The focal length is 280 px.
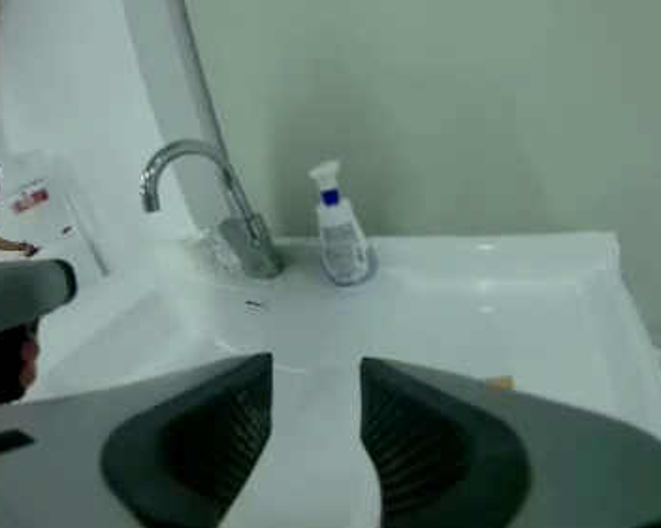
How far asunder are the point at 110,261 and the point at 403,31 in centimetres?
140.1

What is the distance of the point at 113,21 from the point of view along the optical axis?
0.395m

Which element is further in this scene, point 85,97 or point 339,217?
point 85,97

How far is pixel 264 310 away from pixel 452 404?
426 mm

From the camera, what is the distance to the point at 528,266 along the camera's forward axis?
318 millimetres

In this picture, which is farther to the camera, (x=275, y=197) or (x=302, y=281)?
(x=275, y=197)

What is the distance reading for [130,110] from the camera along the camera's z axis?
1.703ft

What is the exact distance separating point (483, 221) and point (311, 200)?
0.358 metres

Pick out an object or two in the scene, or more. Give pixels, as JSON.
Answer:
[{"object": "packet", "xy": [503, 383]}]

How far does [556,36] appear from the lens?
0.858 ft

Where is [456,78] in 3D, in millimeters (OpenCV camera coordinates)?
(200, -284, 362)

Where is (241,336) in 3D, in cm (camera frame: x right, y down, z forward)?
(-16.7, 14.0, 53.0)

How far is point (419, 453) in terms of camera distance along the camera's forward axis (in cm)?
7.9

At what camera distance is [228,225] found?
373 mm

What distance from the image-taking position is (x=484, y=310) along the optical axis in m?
0.323

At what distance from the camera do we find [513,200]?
0.433 meters

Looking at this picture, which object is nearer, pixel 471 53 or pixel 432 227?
pixel 471 53

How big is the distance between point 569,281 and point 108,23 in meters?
0.987
